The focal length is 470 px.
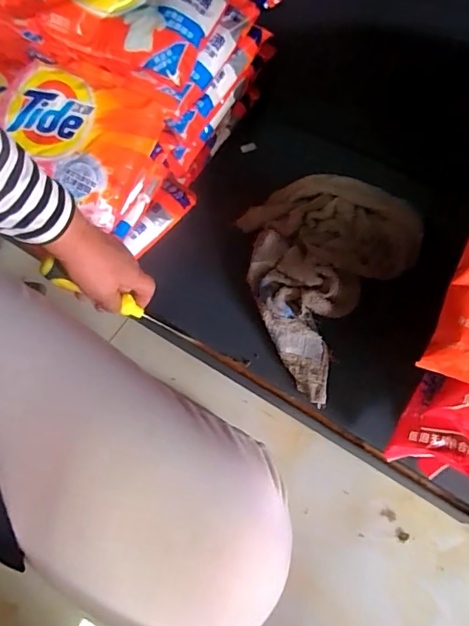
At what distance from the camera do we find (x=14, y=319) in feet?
1.044

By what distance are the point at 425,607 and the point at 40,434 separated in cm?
54.6

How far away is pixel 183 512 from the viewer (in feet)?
0.861

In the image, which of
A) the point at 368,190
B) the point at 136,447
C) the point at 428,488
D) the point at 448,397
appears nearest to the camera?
the point at 136,447

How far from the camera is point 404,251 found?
56.7 centimetres

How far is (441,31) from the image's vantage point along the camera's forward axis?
482 mm

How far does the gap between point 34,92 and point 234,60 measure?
0.233 meters

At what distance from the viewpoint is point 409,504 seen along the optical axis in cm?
61.6

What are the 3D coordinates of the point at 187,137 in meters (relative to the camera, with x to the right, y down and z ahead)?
(-0.055, -0.206, 0.555)

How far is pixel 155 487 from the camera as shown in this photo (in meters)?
0.269

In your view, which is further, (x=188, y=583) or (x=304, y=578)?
(x=304, y=578)

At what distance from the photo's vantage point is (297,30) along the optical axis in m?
0.577

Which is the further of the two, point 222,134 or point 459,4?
point 222,134

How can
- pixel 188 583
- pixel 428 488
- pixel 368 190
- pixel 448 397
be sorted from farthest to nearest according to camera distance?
1. pixel 368 190
2. pixel 428 488
3. pixel 448 397
4. pixel 188 583

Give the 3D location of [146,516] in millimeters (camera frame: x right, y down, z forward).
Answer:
(-49, 113, 262)

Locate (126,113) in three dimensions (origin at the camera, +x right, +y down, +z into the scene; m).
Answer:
(-0.115, -0.214, 0.506)

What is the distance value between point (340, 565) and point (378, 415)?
23.3 cm

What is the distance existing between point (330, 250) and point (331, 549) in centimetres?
38.2

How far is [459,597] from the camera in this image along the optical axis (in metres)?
0.580

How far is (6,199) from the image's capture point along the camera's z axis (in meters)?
0.371

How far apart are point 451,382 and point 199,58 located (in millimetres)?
420

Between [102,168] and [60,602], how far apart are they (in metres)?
0.545

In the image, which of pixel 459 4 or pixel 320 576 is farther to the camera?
pixel 320 576
